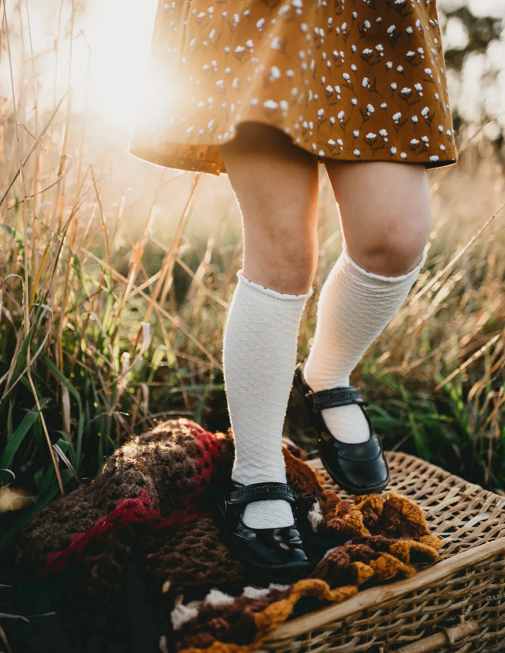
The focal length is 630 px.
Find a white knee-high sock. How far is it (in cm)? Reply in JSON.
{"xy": [260, 388], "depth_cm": 56.9}
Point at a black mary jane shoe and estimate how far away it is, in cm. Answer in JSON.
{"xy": [337, 453], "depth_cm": 67.1}
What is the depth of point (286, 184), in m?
0.543
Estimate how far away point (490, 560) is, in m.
0.567
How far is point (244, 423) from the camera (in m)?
0.581
